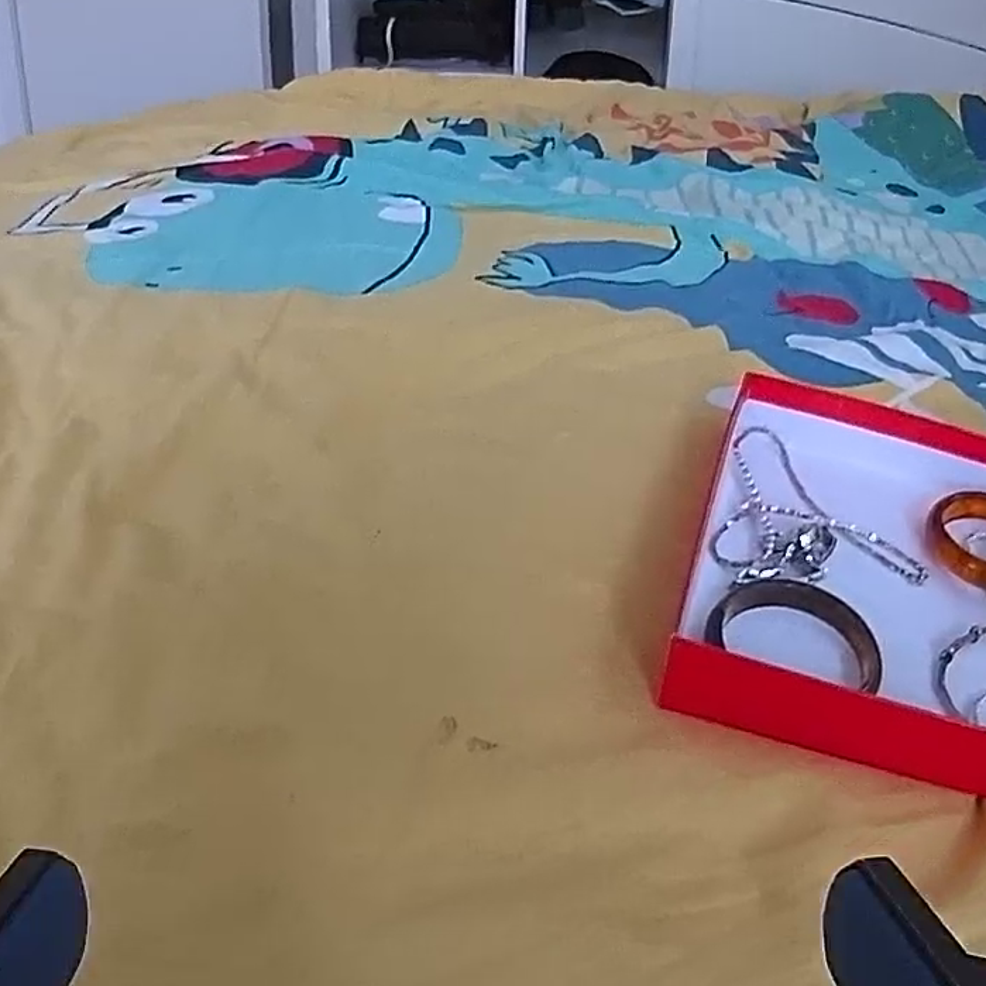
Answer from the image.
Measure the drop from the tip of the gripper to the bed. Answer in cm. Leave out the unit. 12.6
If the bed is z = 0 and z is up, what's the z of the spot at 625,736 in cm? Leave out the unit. 0.0
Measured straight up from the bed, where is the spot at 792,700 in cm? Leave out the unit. 1.9
